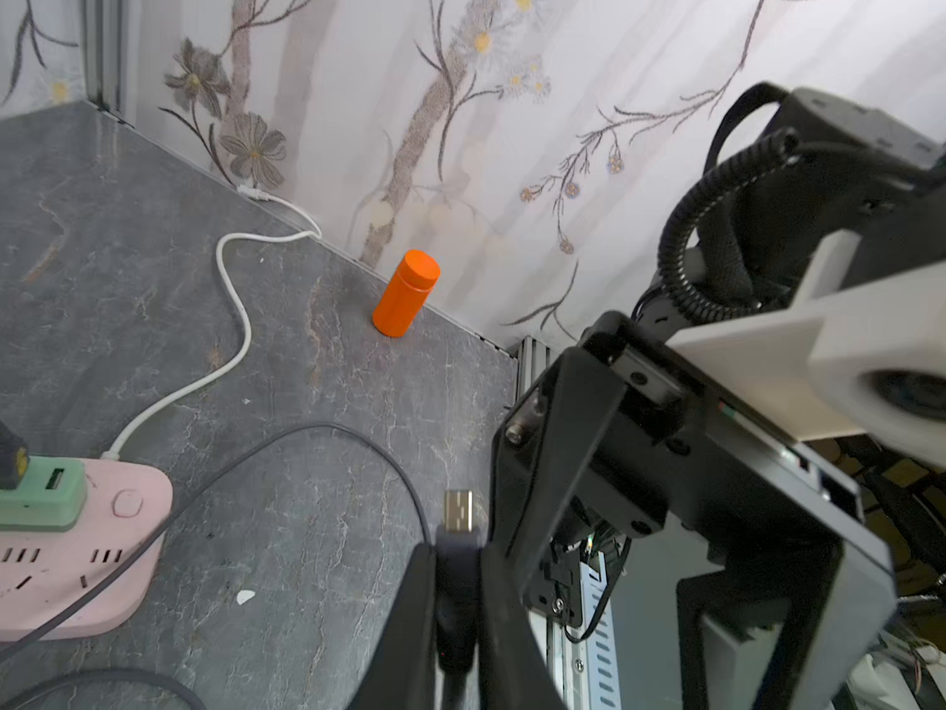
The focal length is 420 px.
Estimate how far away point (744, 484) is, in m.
0.129
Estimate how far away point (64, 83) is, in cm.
57.4
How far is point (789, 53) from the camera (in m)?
0.497
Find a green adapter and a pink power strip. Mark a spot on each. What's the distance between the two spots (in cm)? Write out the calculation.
Green adapter: pixel (41, 506), depth ≈ 24.5 cm
Pink power strip: pixel (20, 574), depth ≈ 25.1 cm
Gap across the image ≈ 4.4 cm
Depth gap = 25.1 - 24.5 = 0.6 cm
Straight-line distance = sqrt(gap across the image^2 + depth gap^2) = sqrt(4.4^2 + 0.6^2) = 4.4 cm
